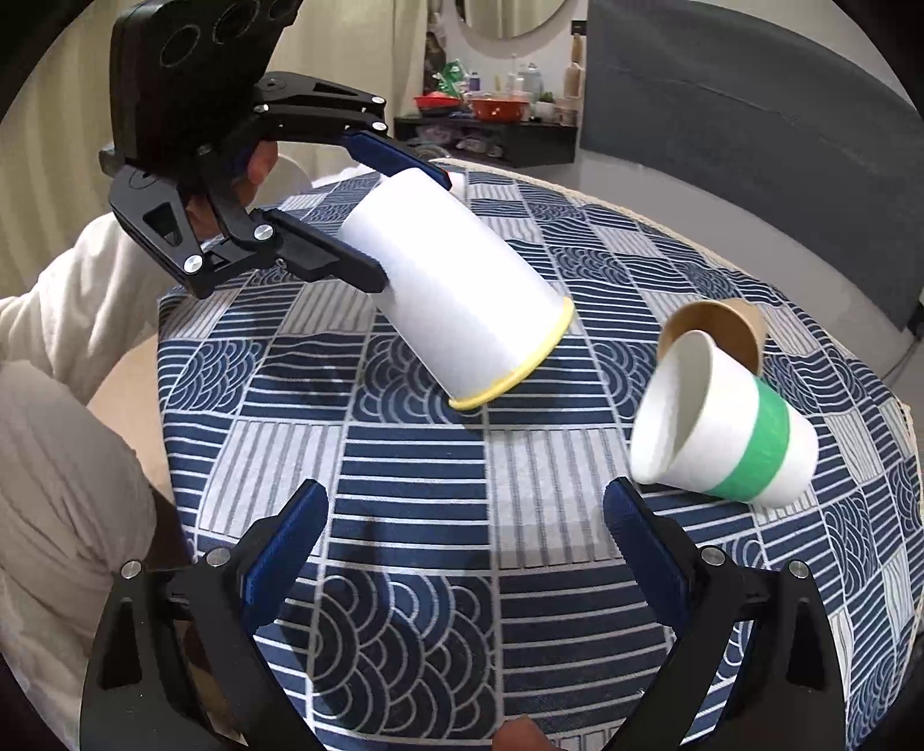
Does the plain white cup at 466,303 measure narrower than 9 centimeters? (Y/N)
Answer:
Y
Which way, left or right, should the plain white cup at 466,303 be dragged across the image to reach the brown cup at 736,324?
Answer:
right
